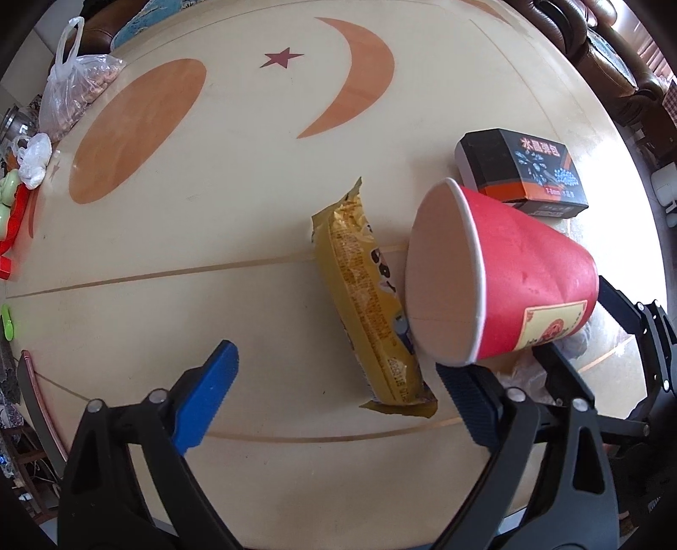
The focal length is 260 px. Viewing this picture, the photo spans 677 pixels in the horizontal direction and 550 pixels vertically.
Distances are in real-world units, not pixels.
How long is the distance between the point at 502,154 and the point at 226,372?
7.12 inches

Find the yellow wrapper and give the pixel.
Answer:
(368, 305)

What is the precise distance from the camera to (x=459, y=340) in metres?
0.071

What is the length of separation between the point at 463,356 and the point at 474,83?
0.744 feet

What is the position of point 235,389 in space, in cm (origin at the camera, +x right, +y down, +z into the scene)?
(-5.7, 6.5, 12.5)

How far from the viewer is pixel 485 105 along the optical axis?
15.5 cm

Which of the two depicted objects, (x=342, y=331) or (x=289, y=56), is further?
(x=289, y=56)

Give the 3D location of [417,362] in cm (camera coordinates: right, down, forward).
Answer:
(3.3, 3.9, 10.3)

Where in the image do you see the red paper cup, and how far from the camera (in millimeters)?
(504, 275), 67 millimeters

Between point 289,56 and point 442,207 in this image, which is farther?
point 289,56

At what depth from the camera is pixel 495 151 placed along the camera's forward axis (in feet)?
0.389

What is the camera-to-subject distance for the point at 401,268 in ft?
0.439

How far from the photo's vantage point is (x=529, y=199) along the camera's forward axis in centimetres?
10.9

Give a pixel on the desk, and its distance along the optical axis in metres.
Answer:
(237, 178), 0.147 metres

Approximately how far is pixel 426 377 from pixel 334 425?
0.180ft

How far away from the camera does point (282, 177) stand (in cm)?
14.5

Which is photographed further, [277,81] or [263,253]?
[277,81]

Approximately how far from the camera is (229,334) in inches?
5.15

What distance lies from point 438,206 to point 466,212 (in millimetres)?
21

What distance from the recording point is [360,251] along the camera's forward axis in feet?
0.351
